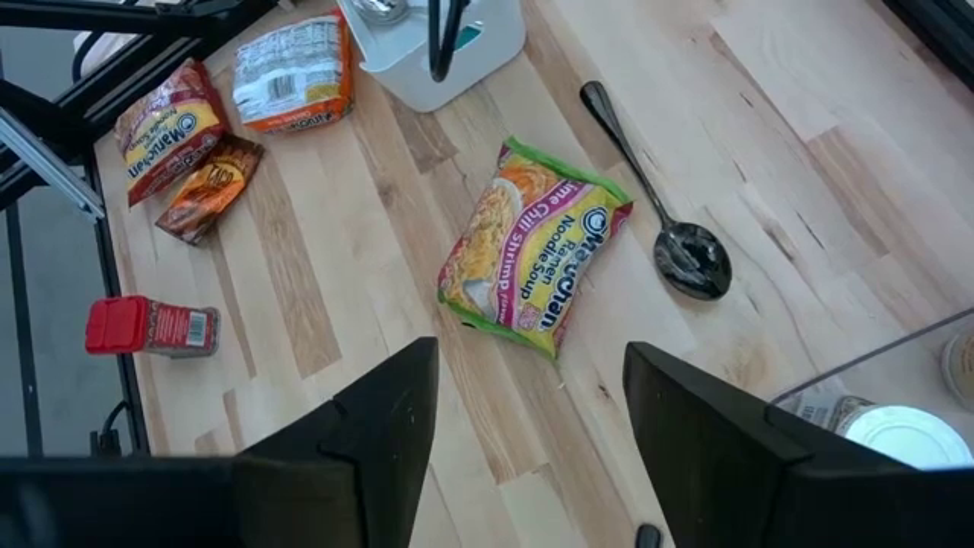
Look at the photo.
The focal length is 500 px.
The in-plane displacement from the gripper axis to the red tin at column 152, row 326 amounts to 0.297 m to the left and 0.131 m down.
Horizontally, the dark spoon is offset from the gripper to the right.
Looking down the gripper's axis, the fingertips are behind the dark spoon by 0.216 m.
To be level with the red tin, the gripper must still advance 0.282 m.
